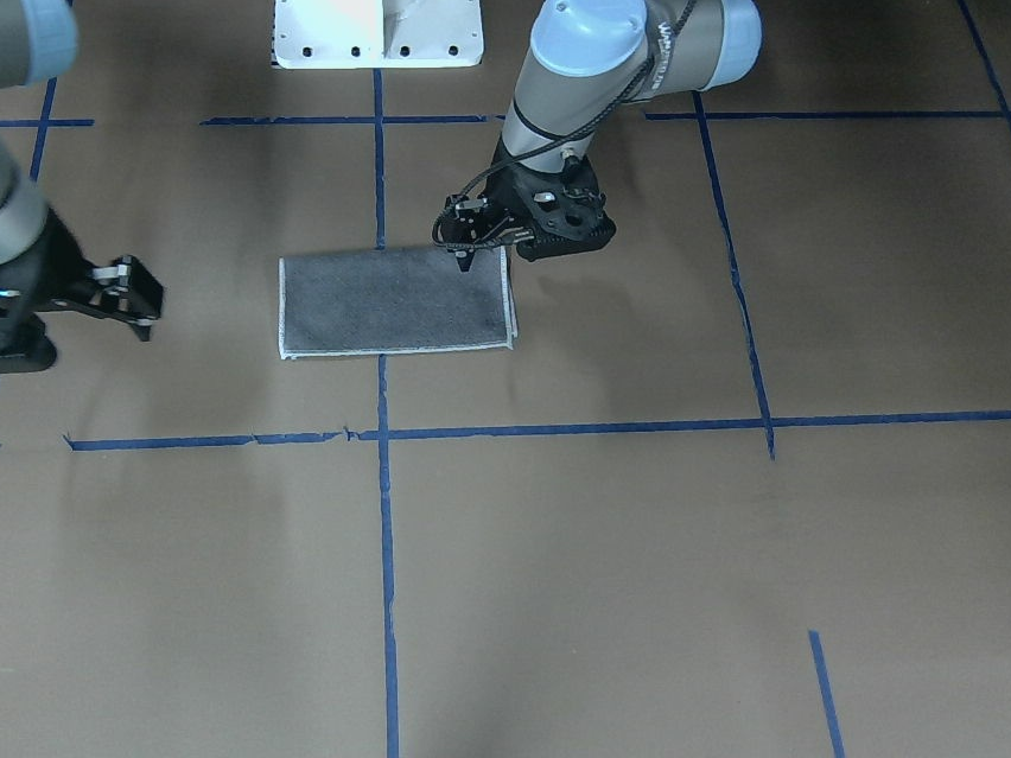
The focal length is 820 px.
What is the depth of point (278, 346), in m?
0.868
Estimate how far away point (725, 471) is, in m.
0.837
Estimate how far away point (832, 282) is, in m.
0.928
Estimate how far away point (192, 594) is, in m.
0.766
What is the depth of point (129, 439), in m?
0.819
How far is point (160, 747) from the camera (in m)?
0.712
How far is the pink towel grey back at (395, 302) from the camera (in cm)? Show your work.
Physical size ~ 25.0 cm
Endpoints: (279, 307), (511, 296)
Size in the image = sqrt((511 - 279)**2 + (307 - 296)**2) = 232 px
Depth = focal length * physical size / size in the image = 820 * 25.0 / 232 = 88.4 cm
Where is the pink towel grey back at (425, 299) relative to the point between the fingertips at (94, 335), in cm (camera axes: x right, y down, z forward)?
28.1, -3.9, 18.6
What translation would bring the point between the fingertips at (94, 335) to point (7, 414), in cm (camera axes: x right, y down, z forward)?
-13.7, 8.0, 11.9
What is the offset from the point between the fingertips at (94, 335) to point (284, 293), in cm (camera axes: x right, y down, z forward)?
12.9, -4.5, 18.0
